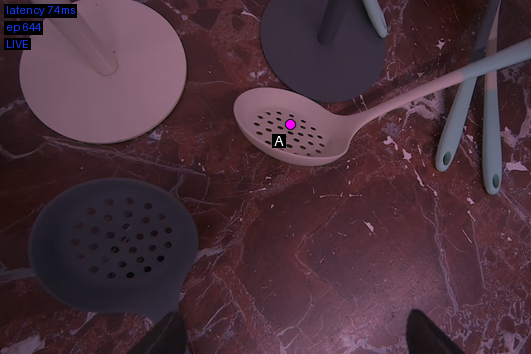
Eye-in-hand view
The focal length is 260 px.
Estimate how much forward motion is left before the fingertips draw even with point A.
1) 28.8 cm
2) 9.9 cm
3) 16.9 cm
3

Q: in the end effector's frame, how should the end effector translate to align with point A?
0.7 cm to the left; 1.9 cm up.

